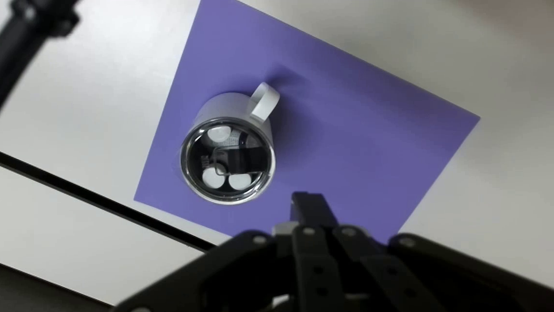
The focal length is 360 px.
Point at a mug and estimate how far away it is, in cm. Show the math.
Location: (227, 159)
Opposite edges: (184, 140), (273, 145)
Size in the image = √((273 - 184)² + (145 - 140)²) = 89 px
True size ≈ 7.7 cm
Depth = focal length · true size / size in the image = 360 · 7.7 / 89 = 31.1 cm
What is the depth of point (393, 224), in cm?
45.4
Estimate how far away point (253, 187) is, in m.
0.324
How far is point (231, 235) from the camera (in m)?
0.467
